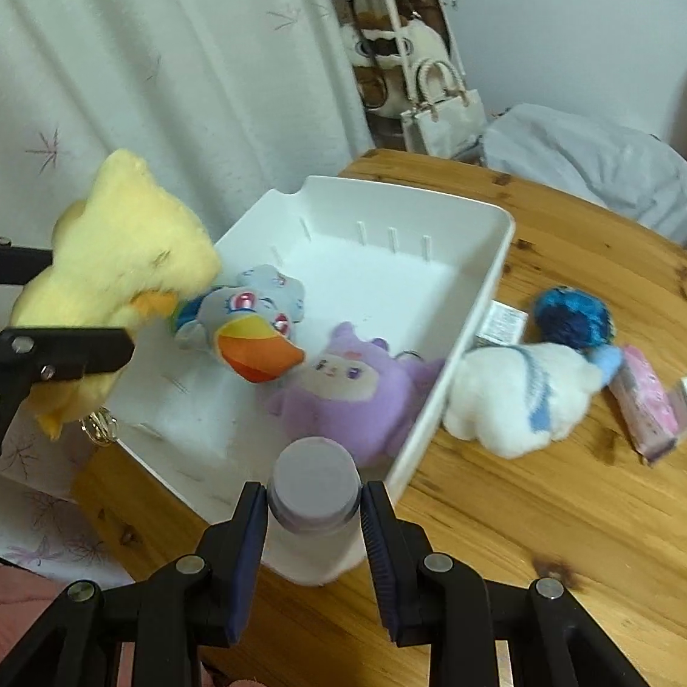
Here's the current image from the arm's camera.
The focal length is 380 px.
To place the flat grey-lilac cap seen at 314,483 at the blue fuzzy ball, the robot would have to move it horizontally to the right in the image.
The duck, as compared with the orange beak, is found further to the left in the image.
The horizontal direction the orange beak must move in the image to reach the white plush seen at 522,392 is right.
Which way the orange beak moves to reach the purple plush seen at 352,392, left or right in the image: right.
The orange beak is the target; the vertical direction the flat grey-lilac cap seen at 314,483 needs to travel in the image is up.
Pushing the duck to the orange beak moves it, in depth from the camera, farther
